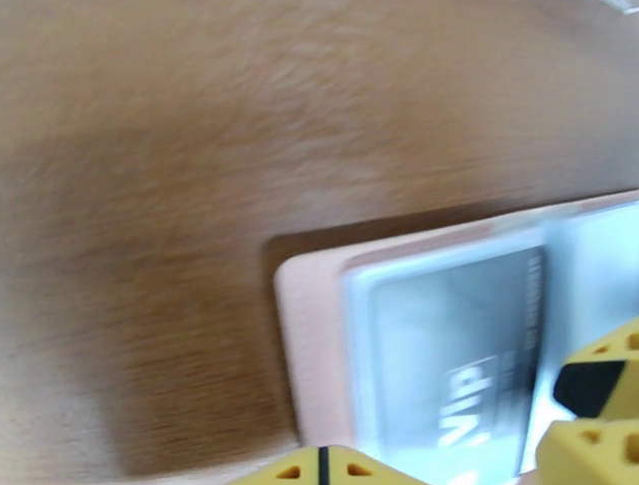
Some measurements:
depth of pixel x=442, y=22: 9.7 centimeters.
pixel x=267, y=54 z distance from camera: 8.8 centimeters.
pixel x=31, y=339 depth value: 8.1 centimeters.
